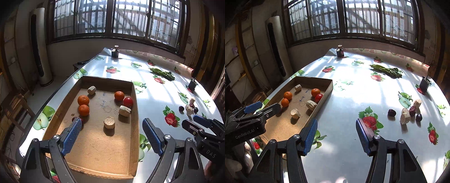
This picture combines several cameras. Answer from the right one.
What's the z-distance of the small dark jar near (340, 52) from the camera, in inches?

24.1 inches.

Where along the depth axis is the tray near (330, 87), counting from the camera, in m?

0.300 meters or so.

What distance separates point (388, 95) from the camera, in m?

I'd estimate 0.283 meters.

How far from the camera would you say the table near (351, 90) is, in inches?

12.7 inches, roughly.

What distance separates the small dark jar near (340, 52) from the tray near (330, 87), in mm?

Close to 448 millimeters.

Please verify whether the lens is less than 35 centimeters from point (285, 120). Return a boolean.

true

